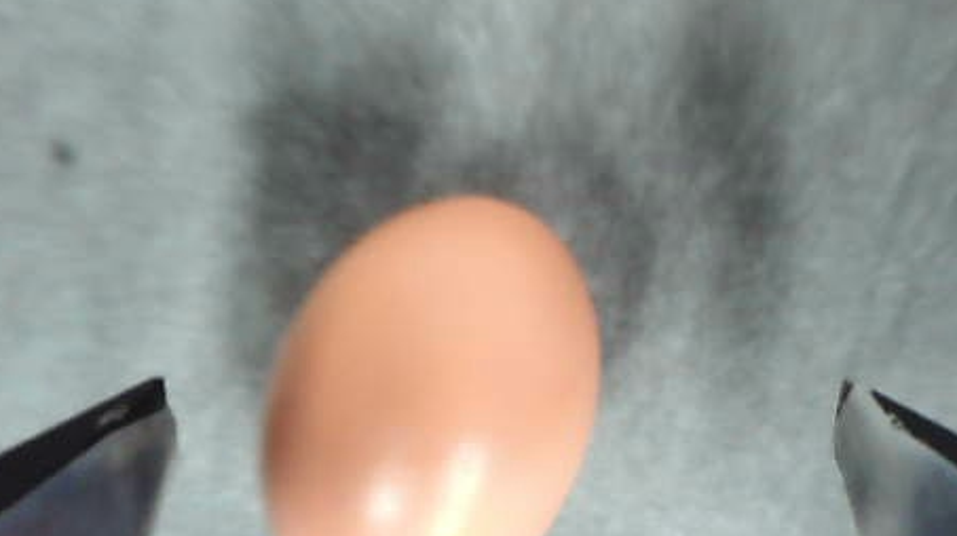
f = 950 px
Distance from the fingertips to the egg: 1.9 cm.
